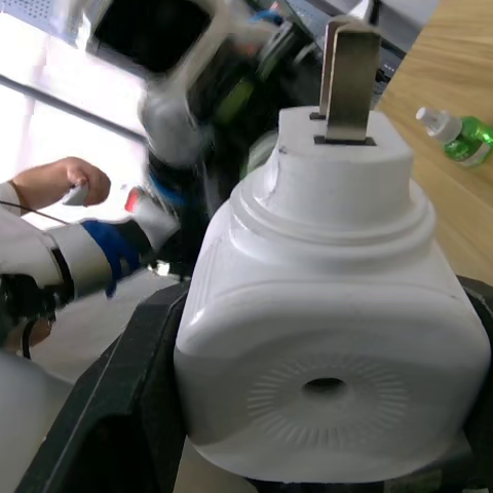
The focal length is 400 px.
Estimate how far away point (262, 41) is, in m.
0.169
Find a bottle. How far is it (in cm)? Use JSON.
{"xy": [457, 137], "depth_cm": 39.5}
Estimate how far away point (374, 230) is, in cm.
6.5
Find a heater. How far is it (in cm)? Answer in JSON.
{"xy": [332, 340], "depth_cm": 6.4}
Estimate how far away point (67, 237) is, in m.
0.337
